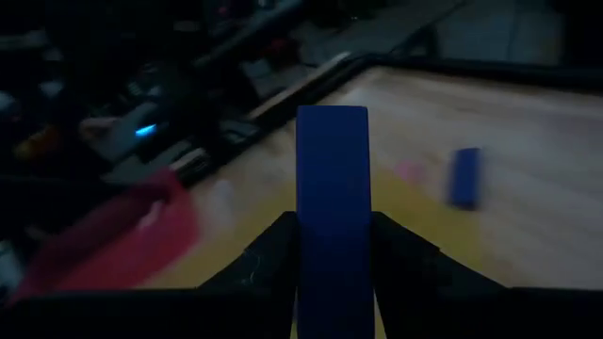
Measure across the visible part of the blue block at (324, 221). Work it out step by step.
True size ≈ 2.2 cm
Edge pixels: (298, 222), (369, 221)
Size in pixels = √((369 - 298)² + (222 - 221)²) = 71 px
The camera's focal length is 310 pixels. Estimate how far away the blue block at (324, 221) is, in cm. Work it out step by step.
Depth = focal length × true size / size in pixels = 310 × 2.2 / 71 = 9.6 cm
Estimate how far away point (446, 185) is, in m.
0.315
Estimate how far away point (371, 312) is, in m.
0.092
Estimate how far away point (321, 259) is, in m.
0.092
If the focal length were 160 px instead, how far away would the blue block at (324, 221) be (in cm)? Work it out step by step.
Depth = focal length × true size / size in pixels = 160 × 2.2 / 71 = 5.0 cm
